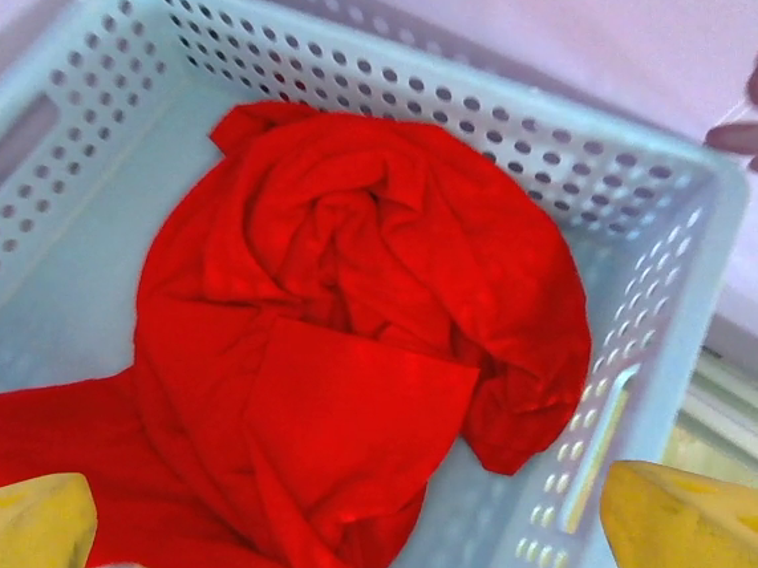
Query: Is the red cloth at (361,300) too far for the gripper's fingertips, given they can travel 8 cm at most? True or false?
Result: True
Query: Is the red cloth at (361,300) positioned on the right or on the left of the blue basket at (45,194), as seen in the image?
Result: Right
